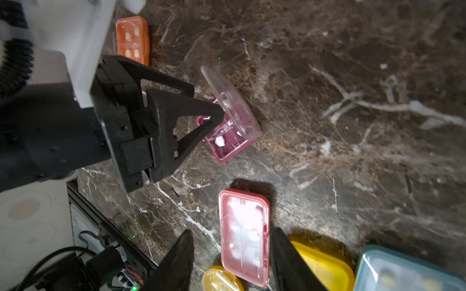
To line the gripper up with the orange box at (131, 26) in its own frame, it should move 157 millimetres left and 127 millimetres up.
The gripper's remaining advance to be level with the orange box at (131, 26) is 234 millimetres.
